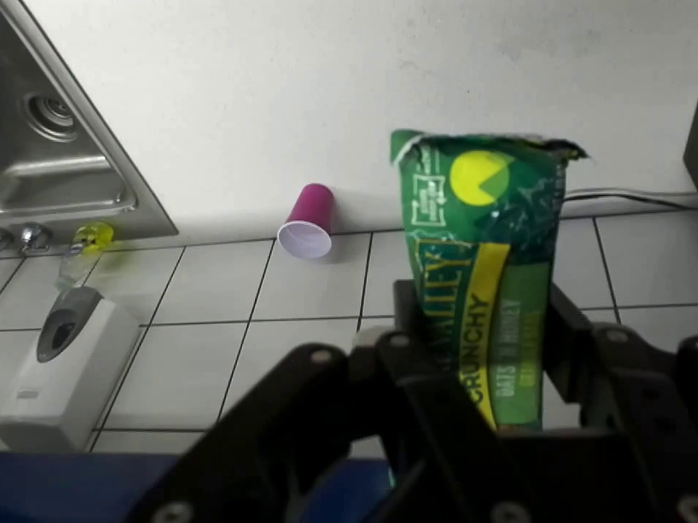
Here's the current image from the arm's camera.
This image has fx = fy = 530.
Judging from the image, how far is the spot at pixel (139, 191) from the spot at pixel (376, 351)?
(A) 0.256 meters
(B) 1.020 meters
(C) 0.511 meters
B
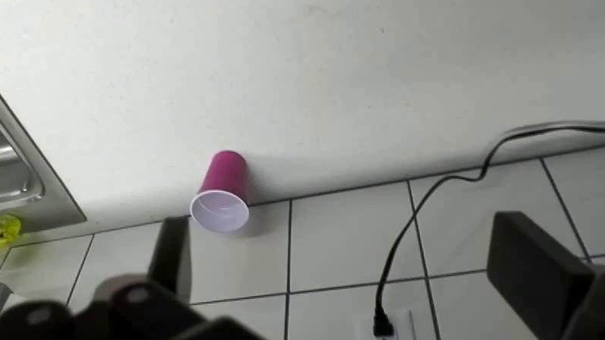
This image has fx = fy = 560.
Judging from the image, how far is the spot at pixel (21, 299) from the spot at pixel (356, 249)?
(A) 0.587 meters
(B) 0.326 meters
A
